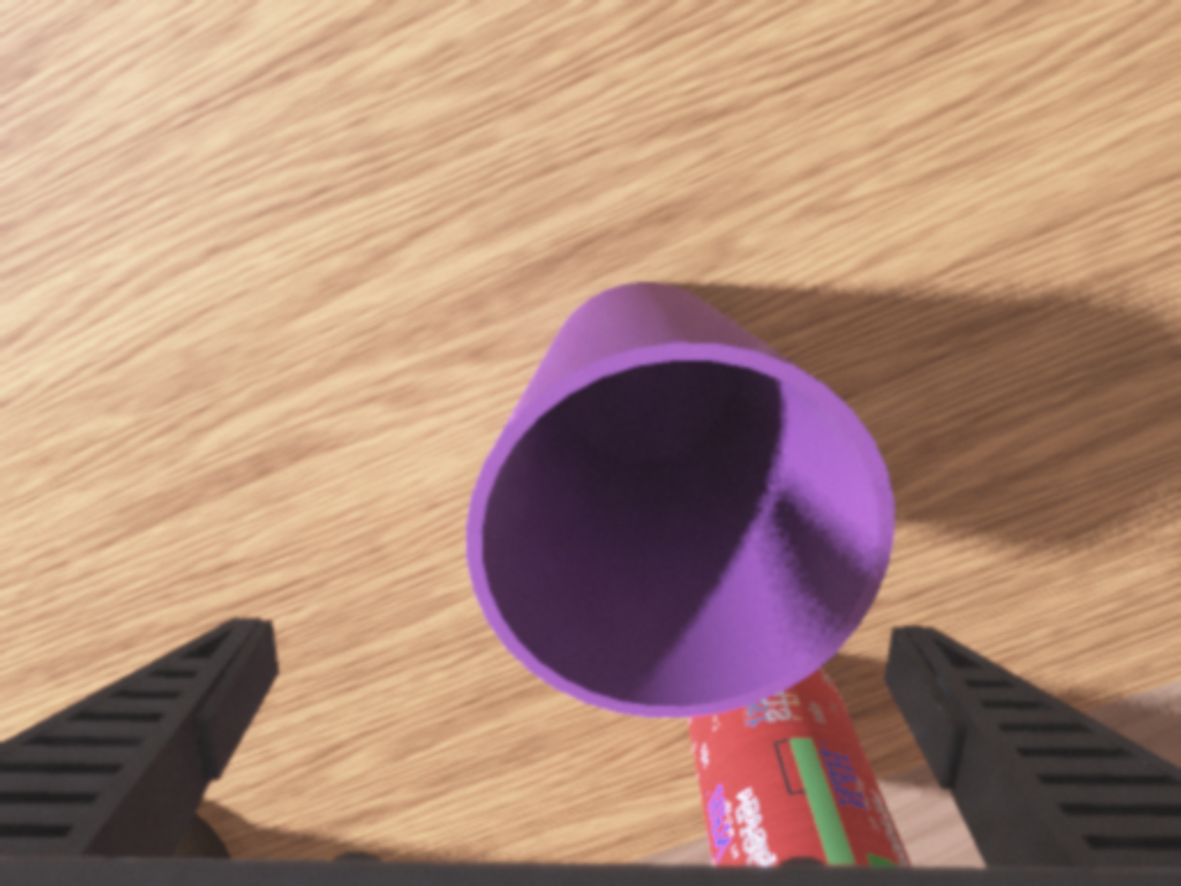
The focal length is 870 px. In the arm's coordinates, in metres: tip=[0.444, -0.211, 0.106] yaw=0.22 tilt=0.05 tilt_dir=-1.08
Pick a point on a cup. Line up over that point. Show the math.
Cup: pixel (676, 513)
Where the gripper would land: (579, 380)
Offset right in the picture ≈ 0.026 m
Offset up in the picture ≈ -0.028 m
Picture right, in the arm's axes = (cos(yaw), sin(yaw)) = (cos(0.22), sin(0.22)) = (0.976, 0.218)
Picture up, in the arm's axes = (-sin(yaw), cos(yaw)) = (-0.218, 0.976)
Move = offset right × picture right + offset up × picture up = 0.026 × (0.976, 0.218) + (-0.028) × (-0.218, 0.976) = (0.031, -0.022) m
Goal = tip + move = (0.444, -0.211) + (0.031, -0.022) = (0.475, -0.233) m
Distance to move = √(0.031² + (-0.022)²) = 0.038 m
Lined up to begin with (within 0.02 m)? 0.038 ≥ 0.02, so no
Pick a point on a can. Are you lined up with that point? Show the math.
Can: pixel (792, 783)
Where the gripper would land: (579, 380)
Offset right in the picture ≈ 0.058 m
Offset up in the picture ≈ -0.096 m
Picture right, in the arm's axes = (cos(yaw), sin(yaw)) = (cos(0.22), sin(0.22)) = (0.976, 0.218)
Picture up, in the arm's axes = (-sin(yaw), cos(yaw)) = (-0.218, 0.976)
Move = offset right × picture right + offset up × picture up = 0.058 × (0.976, 0.218) + (-0.096) × (-0.218, 0.976) = (0.078, -0.081) m
Goal = tip + move = (0.444, -0.211) + (0.078, -0.081) = (0.522, -0.292) m
Distance to move = √(0.078² + (-0.081)²) = 0.112 m
Lined up (within 0.02 m)? 0.112 ≥ 0.02, so no
